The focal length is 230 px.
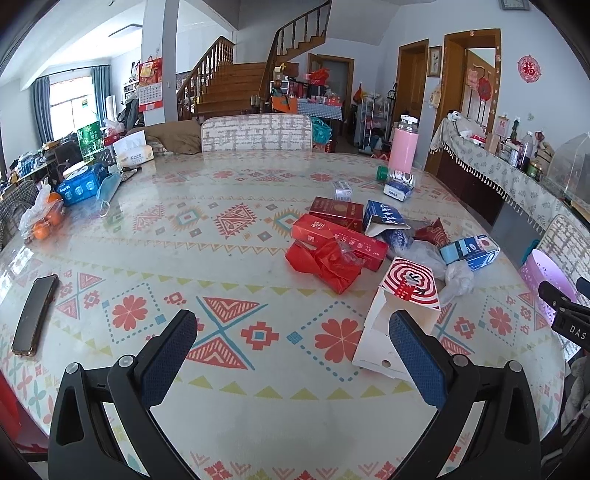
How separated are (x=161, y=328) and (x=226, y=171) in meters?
0.456

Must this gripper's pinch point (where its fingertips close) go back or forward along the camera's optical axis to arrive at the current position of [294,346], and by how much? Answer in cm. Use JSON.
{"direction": "forward", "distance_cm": 7.5}

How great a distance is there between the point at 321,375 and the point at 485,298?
0.909ft

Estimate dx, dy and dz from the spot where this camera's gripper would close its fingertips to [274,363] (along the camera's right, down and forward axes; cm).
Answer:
(-1.8, 7.4, 6.0)

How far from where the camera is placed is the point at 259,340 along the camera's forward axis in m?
0.209

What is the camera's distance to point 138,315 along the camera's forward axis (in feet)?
0.695

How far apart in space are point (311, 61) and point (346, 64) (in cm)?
94.4

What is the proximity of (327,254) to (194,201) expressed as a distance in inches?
12.03

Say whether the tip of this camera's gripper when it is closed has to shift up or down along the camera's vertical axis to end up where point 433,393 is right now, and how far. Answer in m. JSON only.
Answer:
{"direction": "down", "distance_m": 0.017}

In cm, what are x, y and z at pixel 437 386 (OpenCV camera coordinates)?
(5.0, 4.8, 5.5)

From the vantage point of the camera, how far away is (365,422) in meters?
0.143

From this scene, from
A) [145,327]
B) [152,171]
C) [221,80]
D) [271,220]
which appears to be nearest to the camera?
[145,327]

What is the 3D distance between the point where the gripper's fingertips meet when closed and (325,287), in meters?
0.144

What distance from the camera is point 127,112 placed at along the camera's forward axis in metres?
2.004

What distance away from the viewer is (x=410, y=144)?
1.672 ft

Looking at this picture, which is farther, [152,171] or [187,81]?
[187,81]

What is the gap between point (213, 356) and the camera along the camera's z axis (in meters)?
0.190

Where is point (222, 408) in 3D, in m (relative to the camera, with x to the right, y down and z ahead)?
(-0.061, 0.138, 0.150)

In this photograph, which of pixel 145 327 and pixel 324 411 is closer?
pixel 324 411

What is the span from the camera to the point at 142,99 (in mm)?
1889

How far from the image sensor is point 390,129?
334.3 centimetres

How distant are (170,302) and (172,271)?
0.175 ft

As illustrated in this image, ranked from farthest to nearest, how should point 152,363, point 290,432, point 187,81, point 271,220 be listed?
point 187,81, point 271,220, point 290,432, point 152,363

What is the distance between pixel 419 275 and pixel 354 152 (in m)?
3.705

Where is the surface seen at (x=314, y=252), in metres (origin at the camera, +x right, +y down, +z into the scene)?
(0.026, 0.009, 0.286)

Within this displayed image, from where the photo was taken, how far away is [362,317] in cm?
23.4
